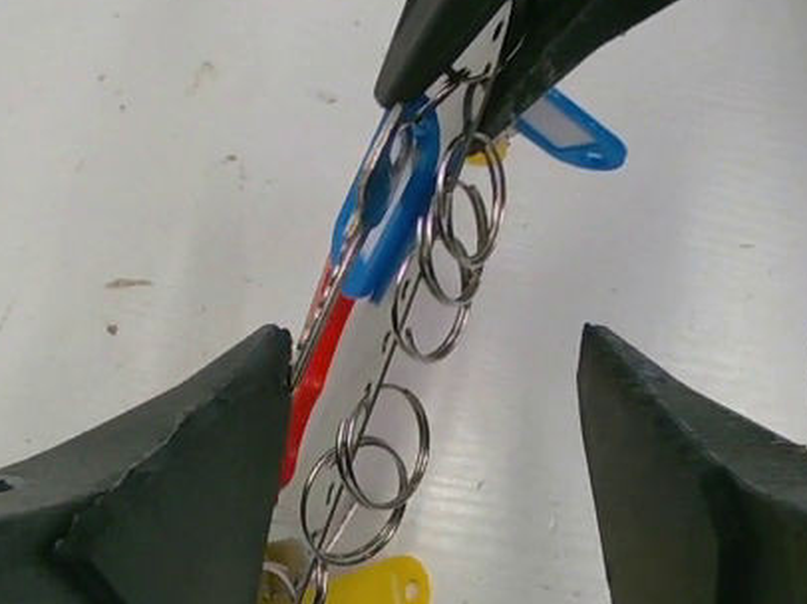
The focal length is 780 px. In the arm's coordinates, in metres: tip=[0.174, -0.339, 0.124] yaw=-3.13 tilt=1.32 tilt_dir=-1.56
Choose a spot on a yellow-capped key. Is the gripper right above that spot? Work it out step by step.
Yellow-capped key: pixel (378, 603)
Spot straight below the gripper: (433, 448)
Offset right in the picture ≈ -0.016 m
Offset up in the picture ≈ -0.044 m
Picture right, in the arm's axes = (cos(yaw), sin(yaw)) = (cos(-3.13), sin(-3.13)) = (-1.000, -0.012)
Picture up, in the arm's axes = (-sin(yaw), cos(yaw)) = (0.012, -1.000)
Move = offset right * picture right + offset up * picture up = -0.016 * (-1.000, -0.012) + (-0.044) * (0.012, -1.000) = (0.015, 0.044) m
Target = tip + move = (0.174, -0.339) + (0.015, 0.044) = (0.189, -0.295) m
Length of the move = sqrt(0.015^2 + 0.044^2) = 0.046 m
Lined up (within 0.02 m)? 0.046 >= 0.02, so no
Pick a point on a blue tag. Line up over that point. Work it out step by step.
Blue tag: pixel (559, 126)
Spot straight below the gripper: (433, 448)
Offset right in the picture ≈ 0.027 m
Offset up in the picture ≈ 0.055 m
Picture right, in the arm's axes = (cos(yaw), sin(yaw)) = (cos(-3.13), sin(-3.13)) = (-1.000, -0.012)
Picture up, in the arm's axes = (-sin(yaw), cos(yaw)) = (0.012, -1.000)
Move = offset right * picture right + offset up * picture up = 0.027 * (-1.000, -0.012) + 0.055 * (0.012, -1.000) = (-0.026, -0.055) m
Target = tip + move = (0.174, -0.339) + (-0.026, -0.055) = (0.148, -0.394) m
Length of the move = sqrt((-0.026)^2 + (-0.055)^2) = 0.061 m
Lined up before moving (within 0.02 m)? 0.061 >= 0.02, so no
